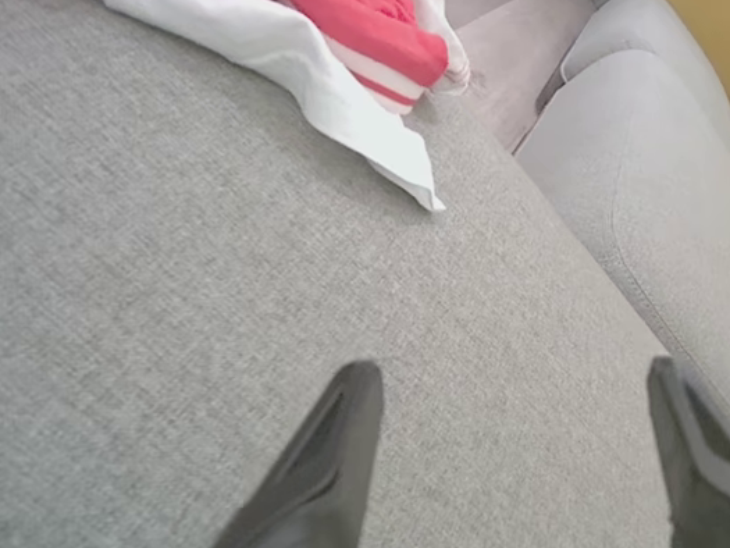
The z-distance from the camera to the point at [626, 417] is 0.298 metres.
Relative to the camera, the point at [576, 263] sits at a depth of 0.368 metres.
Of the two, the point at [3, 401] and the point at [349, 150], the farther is the point at [349, 150].
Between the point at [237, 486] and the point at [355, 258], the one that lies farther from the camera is the point at [355, 258].
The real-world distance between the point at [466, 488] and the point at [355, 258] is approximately 0.082 metres.
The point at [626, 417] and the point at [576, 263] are 0.101 metres apart.
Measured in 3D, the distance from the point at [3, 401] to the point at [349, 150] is 0.149 metres.
